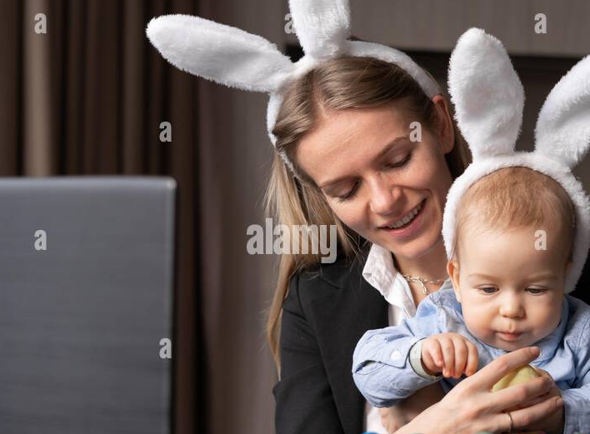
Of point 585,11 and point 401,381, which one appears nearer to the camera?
point 401,381

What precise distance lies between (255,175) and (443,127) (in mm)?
1660

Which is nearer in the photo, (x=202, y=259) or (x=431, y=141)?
(x=431, y=141)

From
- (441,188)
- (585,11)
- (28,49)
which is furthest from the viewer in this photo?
(585,11)

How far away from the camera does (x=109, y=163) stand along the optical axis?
9.60ft

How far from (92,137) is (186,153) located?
0.32 metres

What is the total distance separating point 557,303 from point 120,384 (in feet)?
2.31

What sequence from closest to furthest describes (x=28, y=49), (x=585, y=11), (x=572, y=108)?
1. (x=572, y=108)
2. (x=28, y=49)
3. (x=585, y=11)

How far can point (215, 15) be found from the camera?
3.21 metres

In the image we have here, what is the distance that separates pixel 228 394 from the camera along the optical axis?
3.23m

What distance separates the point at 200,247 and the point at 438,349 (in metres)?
2.05

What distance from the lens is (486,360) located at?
4.22ft

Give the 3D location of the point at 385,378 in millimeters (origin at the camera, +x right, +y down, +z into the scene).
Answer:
(109, 194, 1273)

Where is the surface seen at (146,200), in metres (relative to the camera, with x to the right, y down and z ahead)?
(-0.09, -0.01, 0.64)

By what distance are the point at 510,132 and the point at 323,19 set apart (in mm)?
331

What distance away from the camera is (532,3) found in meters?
3.30

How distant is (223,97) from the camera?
3239mm

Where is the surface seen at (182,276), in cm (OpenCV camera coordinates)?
(-32, 17, 304)

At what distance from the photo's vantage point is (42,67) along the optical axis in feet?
8.95

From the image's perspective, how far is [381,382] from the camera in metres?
1.28

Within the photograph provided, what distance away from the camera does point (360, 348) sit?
1.34 metres

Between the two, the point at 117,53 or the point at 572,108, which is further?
the point at 117,53

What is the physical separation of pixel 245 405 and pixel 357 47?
1.90 m
